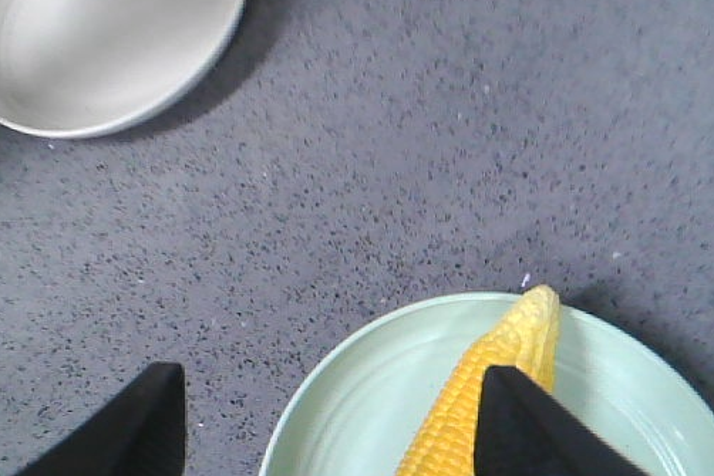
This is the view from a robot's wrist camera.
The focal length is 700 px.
> How close are the fingertips to the green plate at (350,422), distance-wise?
20.1 centimeters
